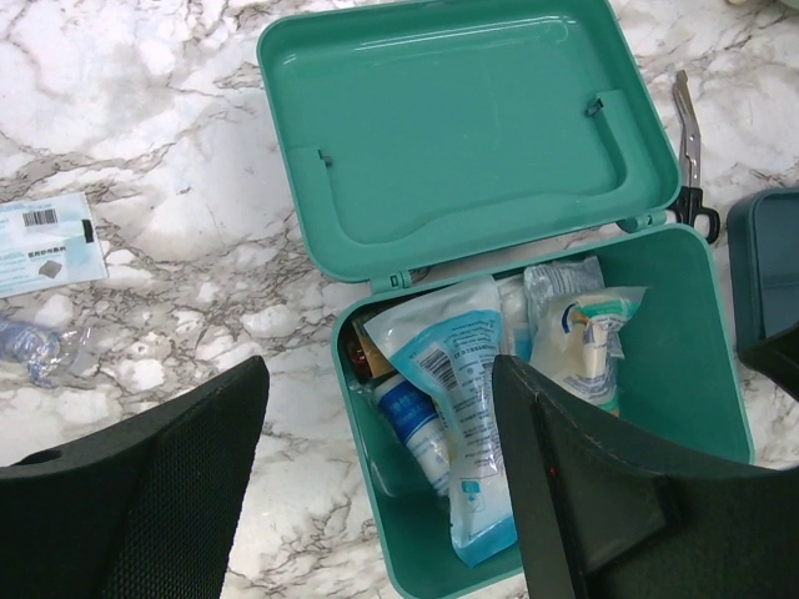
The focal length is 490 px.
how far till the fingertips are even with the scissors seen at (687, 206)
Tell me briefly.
That'd be 240 millimeters.
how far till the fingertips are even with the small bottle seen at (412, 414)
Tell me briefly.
That'd be 70 millimeters.
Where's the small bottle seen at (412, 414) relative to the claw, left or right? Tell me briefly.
Pretty sure it's right.
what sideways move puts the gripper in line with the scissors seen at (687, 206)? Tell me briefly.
It's 246 millimeters to the right.
